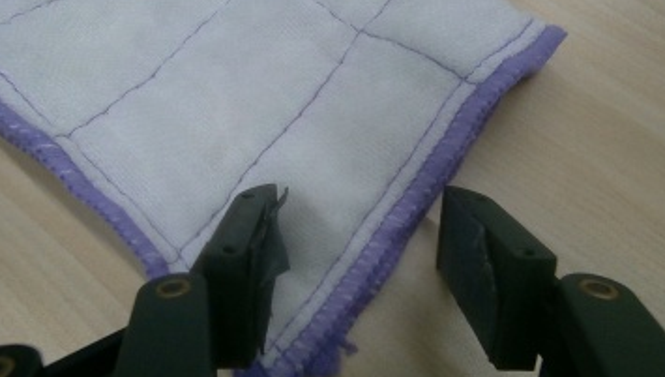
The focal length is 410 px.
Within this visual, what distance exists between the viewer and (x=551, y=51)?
132mm

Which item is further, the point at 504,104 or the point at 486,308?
the point at 504,104

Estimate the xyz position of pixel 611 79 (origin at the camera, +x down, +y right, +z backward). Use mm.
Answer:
(-35, 89, -131)

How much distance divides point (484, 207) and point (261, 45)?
0.269 feet

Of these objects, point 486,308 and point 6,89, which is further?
point 6,89

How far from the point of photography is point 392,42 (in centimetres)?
11.6

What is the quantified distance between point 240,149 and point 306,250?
1.31 inches

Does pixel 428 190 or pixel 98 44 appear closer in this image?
pixel 428 190

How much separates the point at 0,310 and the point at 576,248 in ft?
0.524

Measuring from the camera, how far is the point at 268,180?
10.1 cm

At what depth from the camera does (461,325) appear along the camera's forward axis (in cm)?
10.6

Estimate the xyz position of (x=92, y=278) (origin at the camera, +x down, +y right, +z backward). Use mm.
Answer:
(25, -68, -112)

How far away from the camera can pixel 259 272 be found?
0.253 feet

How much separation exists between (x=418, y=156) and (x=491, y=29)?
0.145 ft

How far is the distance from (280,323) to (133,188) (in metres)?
0.056

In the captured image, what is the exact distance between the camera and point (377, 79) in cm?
11.2

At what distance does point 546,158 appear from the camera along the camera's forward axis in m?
0.122

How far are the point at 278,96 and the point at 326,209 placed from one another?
3.8cm

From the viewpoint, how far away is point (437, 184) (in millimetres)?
112

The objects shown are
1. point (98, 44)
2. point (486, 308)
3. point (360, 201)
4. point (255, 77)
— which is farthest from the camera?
point (98, 44)

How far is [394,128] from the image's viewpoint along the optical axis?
0.344 ft

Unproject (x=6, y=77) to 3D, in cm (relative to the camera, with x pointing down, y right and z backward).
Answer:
(-3.6, -10.7, -12.9)

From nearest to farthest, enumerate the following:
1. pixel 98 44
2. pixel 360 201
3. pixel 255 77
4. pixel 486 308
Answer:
pixel 486 308, pixel 360 201, pixel 255 77, pixel 98 44
